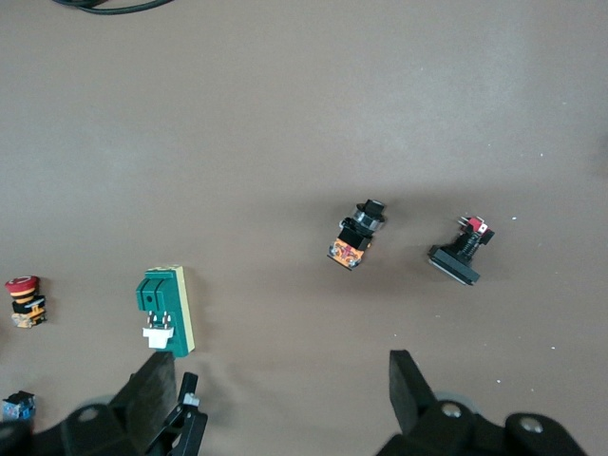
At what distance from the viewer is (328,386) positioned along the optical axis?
46.5 centimetres

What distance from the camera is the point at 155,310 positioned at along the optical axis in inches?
18.10

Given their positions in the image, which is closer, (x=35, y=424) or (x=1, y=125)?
(x=1, y=125)

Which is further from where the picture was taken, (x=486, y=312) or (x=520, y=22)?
(x=486, y=312)

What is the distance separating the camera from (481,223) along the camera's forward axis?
367 mm

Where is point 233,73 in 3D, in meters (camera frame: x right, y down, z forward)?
(-0.085, -0.182, 0.427)

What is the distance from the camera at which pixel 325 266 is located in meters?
0.437

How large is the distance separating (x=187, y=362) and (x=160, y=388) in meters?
0.420

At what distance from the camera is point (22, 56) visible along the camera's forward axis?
1.646 feet

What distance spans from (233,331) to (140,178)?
238 mm

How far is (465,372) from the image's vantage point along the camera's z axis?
414 mm

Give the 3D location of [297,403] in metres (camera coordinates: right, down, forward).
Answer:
(-0.011, 0.229, 0.482)

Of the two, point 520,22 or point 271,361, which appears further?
point 271,361

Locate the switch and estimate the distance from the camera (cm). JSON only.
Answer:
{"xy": [163, 308], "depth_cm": 45.6}

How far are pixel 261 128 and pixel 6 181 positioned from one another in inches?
16.65

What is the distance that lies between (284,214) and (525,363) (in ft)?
1.028

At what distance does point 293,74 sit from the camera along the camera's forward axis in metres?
0.409

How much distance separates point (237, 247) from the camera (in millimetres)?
465
